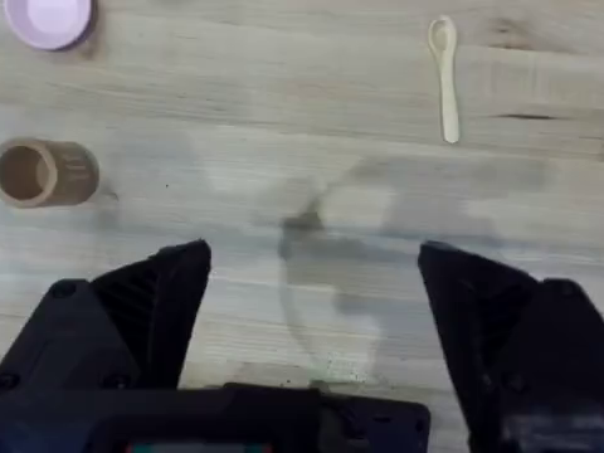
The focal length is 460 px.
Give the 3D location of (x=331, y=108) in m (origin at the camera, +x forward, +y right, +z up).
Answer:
(0.417, 0.027, 0.107)

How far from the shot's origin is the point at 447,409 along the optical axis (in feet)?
1.445

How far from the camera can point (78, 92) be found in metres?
0.429

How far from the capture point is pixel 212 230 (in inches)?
17.12

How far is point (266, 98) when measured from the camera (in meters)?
0.420

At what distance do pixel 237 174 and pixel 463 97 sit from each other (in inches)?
8.56

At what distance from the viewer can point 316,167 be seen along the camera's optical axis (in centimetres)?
42.4

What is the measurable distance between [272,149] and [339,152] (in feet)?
0.202

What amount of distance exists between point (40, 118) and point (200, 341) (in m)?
0.258

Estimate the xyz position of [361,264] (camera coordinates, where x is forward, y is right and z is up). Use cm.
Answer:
(43.0, 5.6, -3.6)

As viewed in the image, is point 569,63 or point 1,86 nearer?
point 569,63

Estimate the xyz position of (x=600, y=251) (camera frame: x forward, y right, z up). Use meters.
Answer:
(0.417, 0.275, -0.023)

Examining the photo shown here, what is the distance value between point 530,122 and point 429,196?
4.39 inches

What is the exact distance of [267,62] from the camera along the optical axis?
0.417 m

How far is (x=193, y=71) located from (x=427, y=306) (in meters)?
0.308

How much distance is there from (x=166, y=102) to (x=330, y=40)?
0.160 metres

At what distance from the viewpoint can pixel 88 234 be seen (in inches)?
17.41

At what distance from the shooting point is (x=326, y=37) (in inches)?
16.20

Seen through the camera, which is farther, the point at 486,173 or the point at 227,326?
the point at 227,326

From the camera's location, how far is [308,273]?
1.424 ft

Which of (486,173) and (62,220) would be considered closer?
(486,173)
